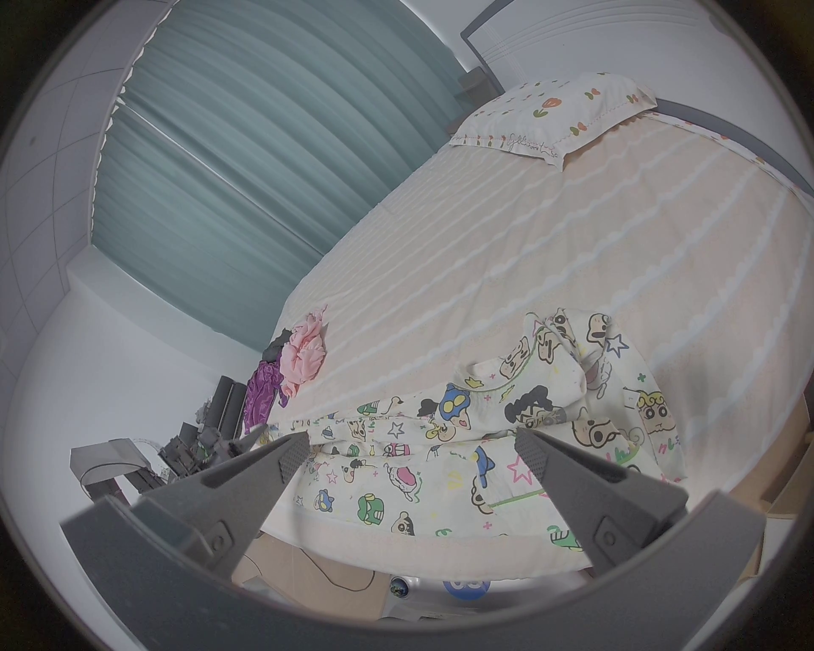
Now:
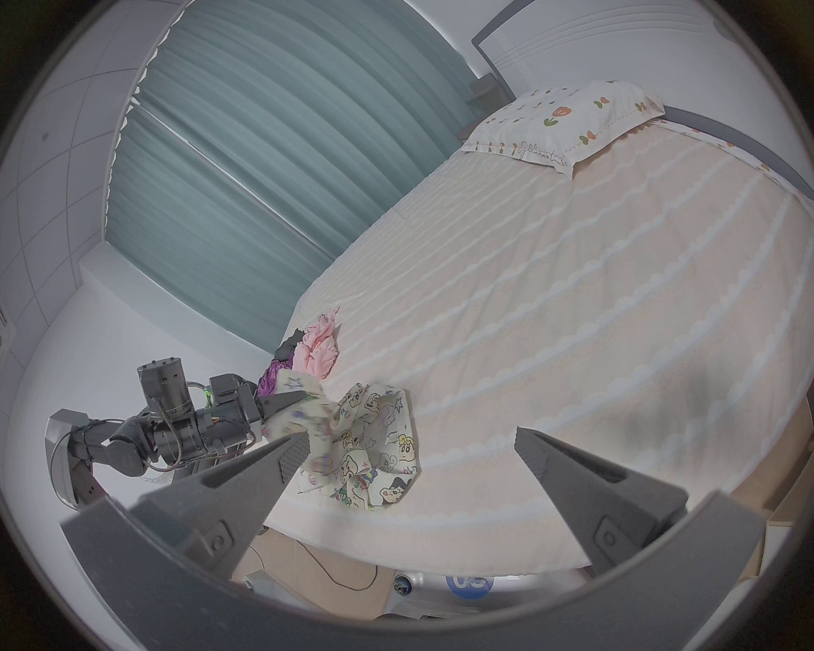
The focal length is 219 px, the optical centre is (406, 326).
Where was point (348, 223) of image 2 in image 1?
[337, 220]
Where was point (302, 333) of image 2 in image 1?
[289, 333]
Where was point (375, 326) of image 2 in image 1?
[363, 324]
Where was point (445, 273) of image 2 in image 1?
[434, 268]
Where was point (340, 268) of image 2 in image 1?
[328, 266]
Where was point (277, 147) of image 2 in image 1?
[262, 144]
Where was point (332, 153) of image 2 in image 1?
[318, 149]
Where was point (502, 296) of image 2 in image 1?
[492, 290]
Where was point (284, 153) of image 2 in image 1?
[270, 150]
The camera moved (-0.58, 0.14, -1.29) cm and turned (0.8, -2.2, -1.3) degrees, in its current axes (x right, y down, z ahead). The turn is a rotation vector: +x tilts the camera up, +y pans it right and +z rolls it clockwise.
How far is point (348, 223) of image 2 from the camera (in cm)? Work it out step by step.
Same point in image 1: (337, 220)
Lens distortion: too large to triangulate
Estimated depth ≈ 155.5 cm
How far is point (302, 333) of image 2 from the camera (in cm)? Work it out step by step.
Same point in image 1: (289, 333)
Lens distortion: too large to triangulate
Estimated depth ≈ 85.0 cm
